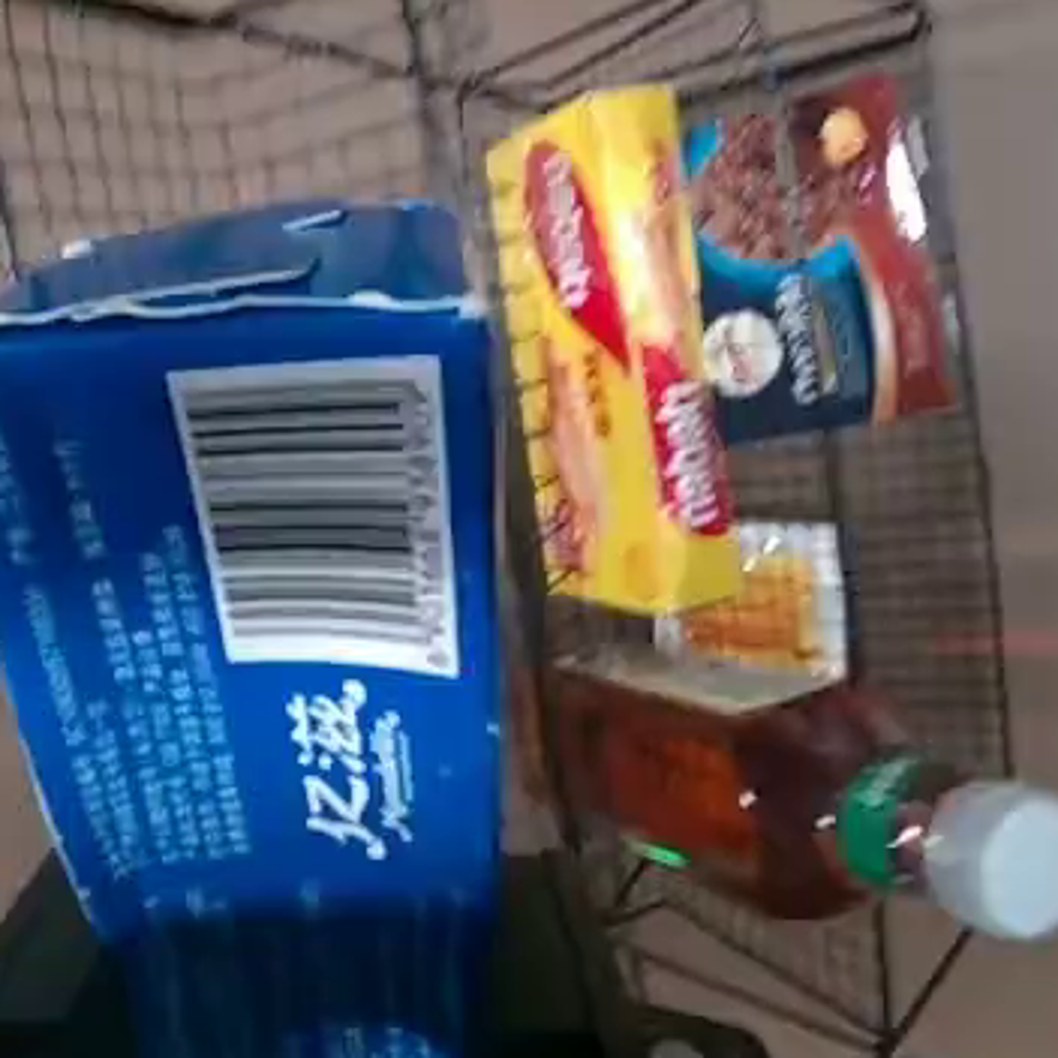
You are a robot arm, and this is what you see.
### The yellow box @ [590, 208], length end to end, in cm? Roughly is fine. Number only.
20

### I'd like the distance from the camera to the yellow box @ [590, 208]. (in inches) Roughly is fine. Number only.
17

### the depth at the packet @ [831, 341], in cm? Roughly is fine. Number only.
55

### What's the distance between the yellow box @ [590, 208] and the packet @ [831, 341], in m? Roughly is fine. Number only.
0.18

